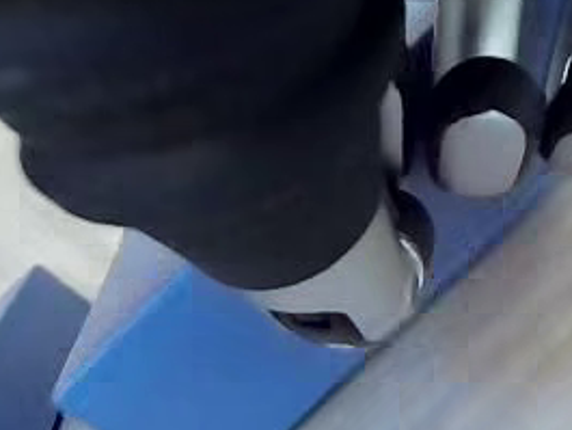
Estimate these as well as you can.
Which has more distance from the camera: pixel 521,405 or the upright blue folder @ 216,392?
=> Farther: the upright blue folder @ 216,392
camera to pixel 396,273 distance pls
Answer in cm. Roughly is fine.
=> Looks like 9 cm.
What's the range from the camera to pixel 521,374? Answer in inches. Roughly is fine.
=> Close to 5 in.
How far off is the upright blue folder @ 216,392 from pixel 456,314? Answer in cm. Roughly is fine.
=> The distance is about 5 cm.
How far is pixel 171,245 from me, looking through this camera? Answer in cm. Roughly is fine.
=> The depth is 8 cm.
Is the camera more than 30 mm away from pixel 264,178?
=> yep
